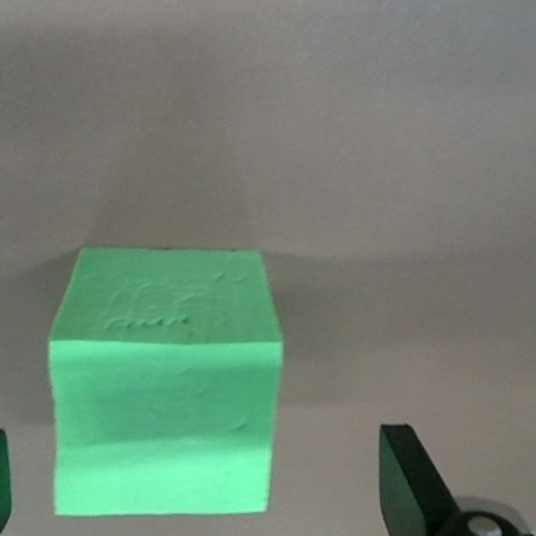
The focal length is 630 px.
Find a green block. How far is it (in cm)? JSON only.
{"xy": [164, 345], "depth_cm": 16.2}
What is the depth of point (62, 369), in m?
0.160
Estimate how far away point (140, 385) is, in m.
0.163
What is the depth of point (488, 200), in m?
0.219
